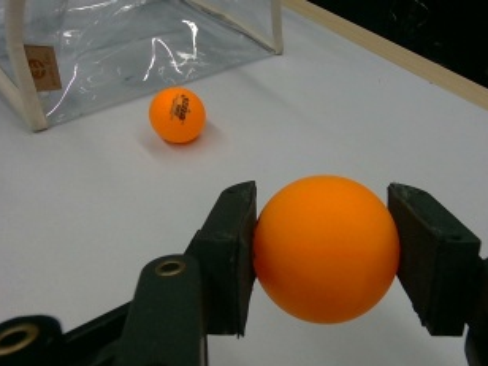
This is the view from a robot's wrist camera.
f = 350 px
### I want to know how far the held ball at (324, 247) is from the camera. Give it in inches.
3.0 in.

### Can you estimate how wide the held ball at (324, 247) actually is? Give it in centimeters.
3.6 cm.

